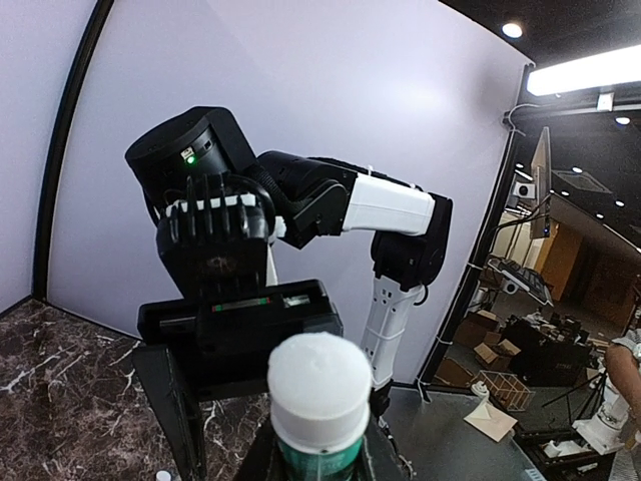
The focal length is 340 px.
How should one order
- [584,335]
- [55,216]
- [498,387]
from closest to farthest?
[55,216] < [498,387] < [584,335]

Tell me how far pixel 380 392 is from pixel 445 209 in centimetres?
30.6

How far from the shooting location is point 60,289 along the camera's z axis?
0.70 metres

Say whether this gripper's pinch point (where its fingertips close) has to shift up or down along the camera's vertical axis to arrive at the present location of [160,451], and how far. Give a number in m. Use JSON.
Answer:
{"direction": "down", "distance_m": 0.255}

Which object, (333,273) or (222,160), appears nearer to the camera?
(222,160)

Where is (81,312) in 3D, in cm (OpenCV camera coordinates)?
(-57.8, 17.6, 71.7)

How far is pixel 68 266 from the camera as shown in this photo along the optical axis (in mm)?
689

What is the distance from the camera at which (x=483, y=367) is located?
2.90m

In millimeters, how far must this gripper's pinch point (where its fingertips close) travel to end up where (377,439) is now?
25

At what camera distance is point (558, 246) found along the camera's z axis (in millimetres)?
4079

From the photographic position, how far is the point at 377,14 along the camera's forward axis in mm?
630

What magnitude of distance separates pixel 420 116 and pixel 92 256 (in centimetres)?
80.8

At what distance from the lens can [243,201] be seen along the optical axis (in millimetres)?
105

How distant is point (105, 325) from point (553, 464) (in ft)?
3.71

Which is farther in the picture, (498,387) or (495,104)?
(498,387)

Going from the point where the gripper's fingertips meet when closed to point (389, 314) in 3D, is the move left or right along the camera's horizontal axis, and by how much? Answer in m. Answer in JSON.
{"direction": "right", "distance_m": 0.108}

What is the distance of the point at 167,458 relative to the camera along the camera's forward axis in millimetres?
403

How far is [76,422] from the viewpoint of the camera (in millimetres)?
383

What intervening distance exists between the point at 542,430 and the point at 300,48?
1.10 metres

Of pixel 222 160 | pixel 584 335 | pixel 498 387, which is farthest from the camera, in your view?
pixel 584 335

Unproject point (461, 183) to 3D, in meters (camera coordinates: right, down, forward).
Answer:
(0.342, -0.133, 0.733)

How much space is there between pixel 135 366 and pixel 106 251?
2.226 ft

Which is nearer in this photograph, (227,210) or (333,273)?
(227,210)

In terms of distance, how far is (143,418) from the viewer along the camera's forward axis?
0.46m

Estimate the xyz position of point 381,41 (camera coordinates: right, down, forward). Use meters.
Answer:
(0.149, -0.431, 0.646)

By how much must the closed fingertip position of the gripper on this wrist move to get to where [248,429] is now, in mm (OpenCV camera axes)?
(-112, 270, 437)

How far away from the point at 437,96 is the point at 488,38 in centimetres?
22.8
